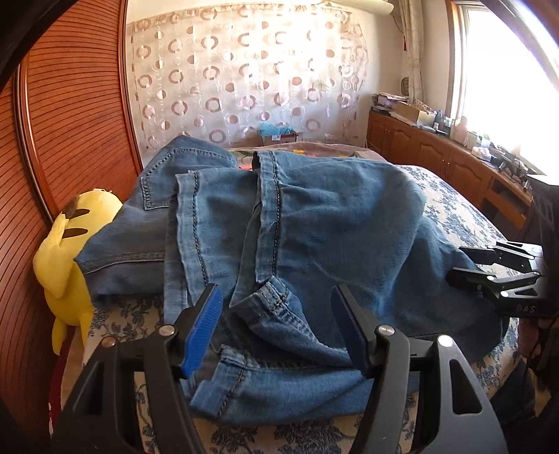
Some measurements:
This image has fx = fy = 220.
Quick one: depth of the hems near (265, 300) in inches? Round it. Return JSON.
Answer: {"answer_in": 5}
Checking: how far is point (226, 324) from my camera right now in inches? Round it. Return JSON.
Answer: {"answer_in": 6}
Camera distance of the low wooden cabinet near (436, 157) in inches? Round it. Return JSON.
Answer: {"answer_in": 48}
